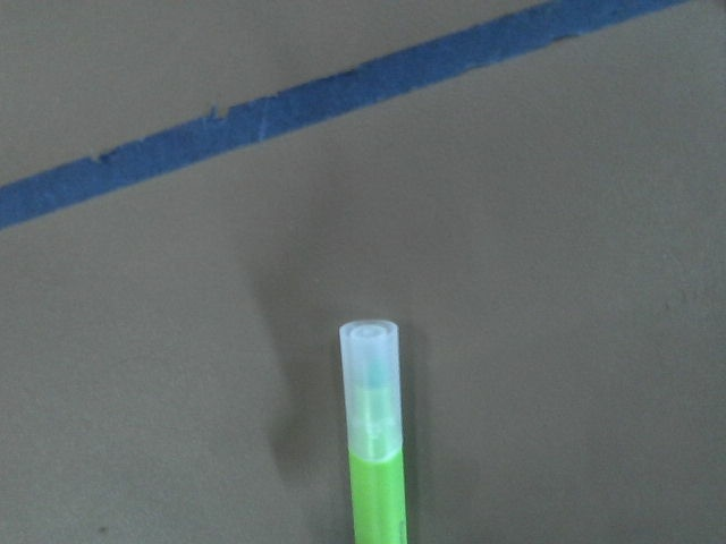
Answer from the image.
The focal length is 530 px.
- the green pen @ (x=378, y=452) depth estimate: 146 millimetres
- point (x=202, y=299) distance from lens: 148 millimetres
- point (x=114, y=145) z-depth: 136 millimetres
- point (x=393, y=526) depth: 153 millimetres
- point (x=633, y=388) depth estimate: 161 millimetres
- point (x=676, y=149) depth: 143 millimetres
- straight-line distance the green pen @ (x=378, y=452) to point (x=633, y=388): 81 millimetres
